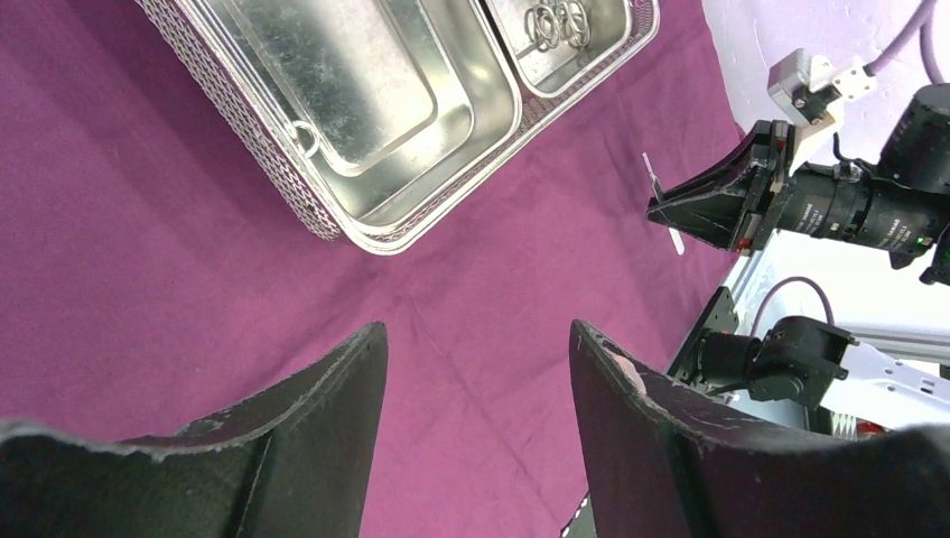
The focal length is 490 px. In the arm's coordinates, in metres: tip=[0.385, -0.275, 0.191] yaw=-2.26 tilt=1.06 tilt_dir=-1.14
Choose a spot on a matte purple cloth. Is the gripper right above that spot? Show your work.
Matte purple cloth: pixel (179, 297)
Spot straight below the gripper: (297, 307)
Gap right in the picture ≈ -0.060 m
Gap up in the picture ≈ 0.007 m
Picture right, in the arm's axes = (cos(yaw), sin(yaw)) = (cos(-2.26), sin(-2.26)) = (-0.636, -0.772)
Picture up, in the arm's axes = (-sin(yaw), cos(yaw)) = (0.772, -0.636)
Move = gap right · picture right + gap up · picture up = -0.060 · (-0.636, -0.772) + 0.007 · (0.772, -0.636) = (0.044, 0.042) m
Goal = tip + move = (0.385, -0.275) + (0.044, 0.042) = (0.429, -0.233) m
Length of the move = √(0.044² + 0.042²) = 0.061 m
Lined up (within 0.02 m)? 0.061 ≥ 0.02, so no
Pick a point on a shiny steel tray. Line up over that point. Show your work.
Shiny steel tray: pixel (378, 109)
Spot straight below the gripper: (297, 307)
Gap right in the picture ≈ 0.048 m
Gap up in the picture ≈ 0.126 m
Picture right, in the arm's axes = (cos(yaw), sin(yaw)) = (cos(-2.26), sin(-2.26)) = (-0.636, -0.772)
Picture up, in the arm's axes = (-sin(yaw), cos(yaw)) = (0.772, -0.636)
Move = gap right · picture right + gap up · picture up = 0.048 · (-0.636, -0.772) + 0.126 · (0.772, -0.636) = (0.067, -0.117) m
Goal = tip + move = (0.385, -0.275) + (0.067, -0.117) = (0.452, -0.392) m
Length of the move = √(0.067² + (-0.117)²) = 0.135 m
Lined up before moving (within 0.02 m)? 0.135 ≥ 0.02, so no
